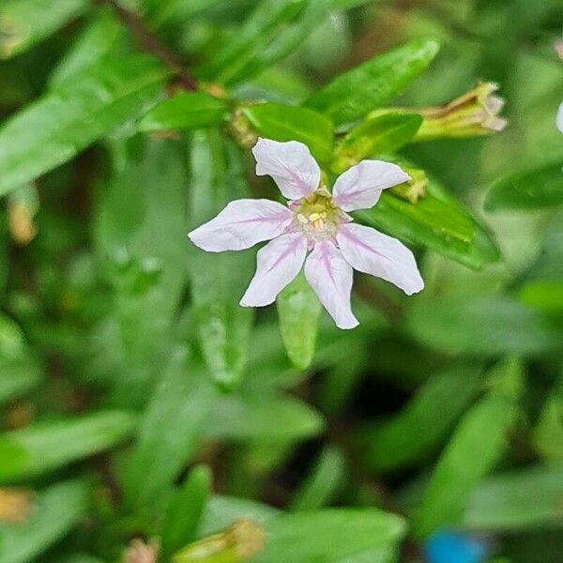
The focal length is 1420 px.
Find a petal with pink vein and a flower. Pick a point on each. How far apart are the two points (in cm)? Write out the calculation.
Petal with pink vein: pixel (242, 225), depth ≈ 8.0 cm
Flower: pixel (312, 231), depth ≈ 8.2 cm
Offset across the image ≈ 0.4 cm
Depth offset = 8.2 - 8.0 = 0.2 cm
Total distance = √(offset across the image² + depth offset²) = √(0.4² + 0.2²) = 0.4 cm
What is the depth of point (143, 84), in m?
0.092
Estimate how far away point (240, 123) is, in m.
0.087
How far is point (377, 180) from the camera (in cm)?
7.9
